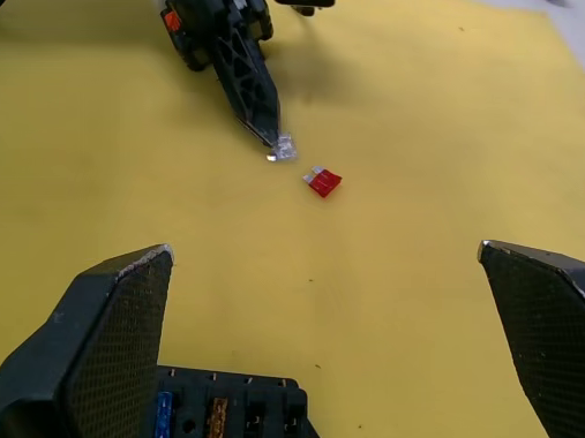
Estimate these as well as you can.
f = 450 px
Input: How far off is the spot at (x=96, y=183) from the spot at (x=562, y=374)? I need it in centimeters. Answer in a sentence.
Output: My estimate is 21.1 centimetres.
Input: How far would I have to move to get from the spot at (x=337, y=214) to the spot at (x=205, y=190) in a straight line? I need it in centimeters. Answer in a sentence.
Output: That's roughly 7.2 centimetres.
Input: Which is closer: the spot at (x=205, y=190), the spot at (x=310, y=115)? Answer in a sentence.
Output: It looks like the spot at (x=205, y=190) is nearer.
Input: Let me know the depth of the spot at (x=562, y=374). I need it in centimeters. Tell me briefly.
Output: 7.5 centimetres or so.
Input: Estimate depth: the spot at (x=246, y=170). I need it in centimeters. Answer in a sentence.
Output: I'd estimate 25.1 centimetres.
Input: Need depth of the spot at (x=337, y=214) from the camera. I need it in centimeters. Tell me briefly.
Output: Maybe 25.1 centimetres.
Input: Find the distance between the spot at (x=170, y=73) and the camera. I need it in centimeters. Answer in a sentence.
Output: Its depth is about 27.5 centimetres.
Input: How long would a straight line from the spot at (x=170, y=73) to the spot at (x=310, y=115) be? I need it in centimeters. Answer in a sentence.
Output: They're about 9.0 centimetres apart.
